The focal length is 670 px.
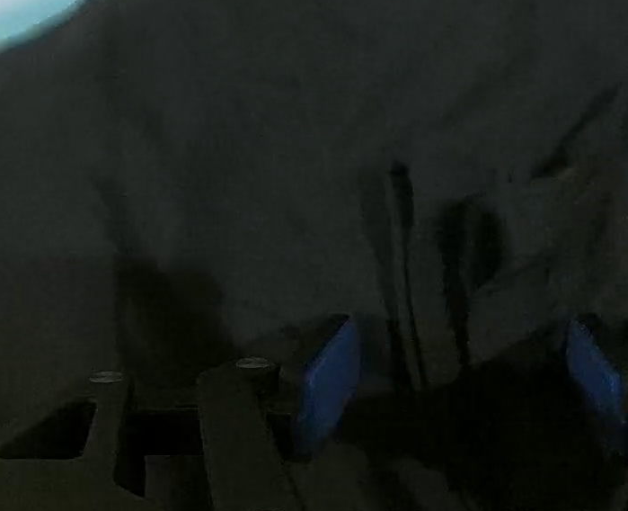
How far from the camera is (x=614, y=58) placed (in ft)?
0.565

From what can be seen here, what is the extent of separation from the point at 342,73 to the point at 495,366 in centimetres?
9.4

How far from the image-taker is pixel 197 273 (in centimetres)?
17.0

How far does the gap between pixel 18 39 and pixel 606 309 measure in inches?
8.22

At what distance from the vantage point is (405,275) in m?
0.160

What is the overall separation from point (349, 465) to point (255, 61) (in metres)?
0.117

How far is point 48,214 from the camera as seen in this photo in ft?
0.595

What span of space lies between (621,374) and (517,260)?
0.193 feet

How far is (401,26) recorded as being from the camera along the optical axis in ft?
0.619

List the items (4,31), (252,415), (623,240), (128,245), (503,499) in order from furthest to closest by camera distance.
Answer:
(4,31), (128,245), (623,240), (503,499), (252,415)

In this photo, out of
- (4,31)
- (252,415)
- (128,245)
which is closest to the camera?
(252,415)

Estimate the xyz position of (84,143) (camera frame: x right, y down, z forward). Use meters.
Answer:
(-0.069, -0.031, 0.189)

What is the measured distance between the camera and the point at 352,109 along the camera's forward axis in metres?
0.182

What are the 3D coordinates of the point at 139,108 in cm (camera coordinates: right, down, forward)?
(-5.3, -4.2, 19.1)

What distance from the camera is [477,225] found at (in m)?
0.161

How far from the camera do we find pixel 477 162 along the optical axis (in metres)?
0.169

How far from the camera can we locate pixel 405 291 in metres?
0.157

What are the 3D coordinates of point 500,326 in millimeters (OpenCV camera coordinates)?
(41, 16, 146)

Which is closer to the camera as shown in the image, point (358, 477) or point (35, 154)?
point (358, 477)

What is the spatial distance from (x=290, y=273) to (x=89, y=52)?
0.105m

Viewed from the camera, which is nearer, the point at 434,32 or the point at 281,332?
the point at 281,332

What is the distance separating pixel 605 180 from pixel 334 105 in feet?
0.251

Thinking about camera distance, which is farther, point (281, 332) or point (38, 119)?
point (38, 119)
